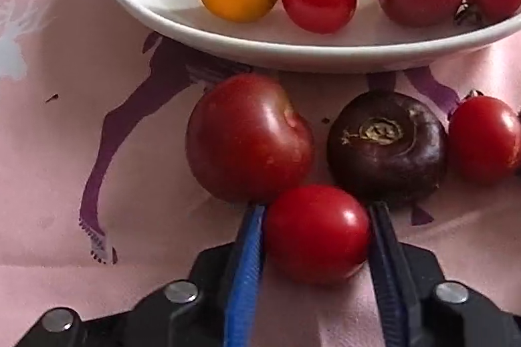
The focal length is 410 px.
When adding a border on one side to centre the dark chestnut, which side is left without a border, left or right?
[A] left
[B] right
A
If you ran np.fliplr on the photo, which side would the dark chestnut appear on, right or left?
[A] left
[B] right
A
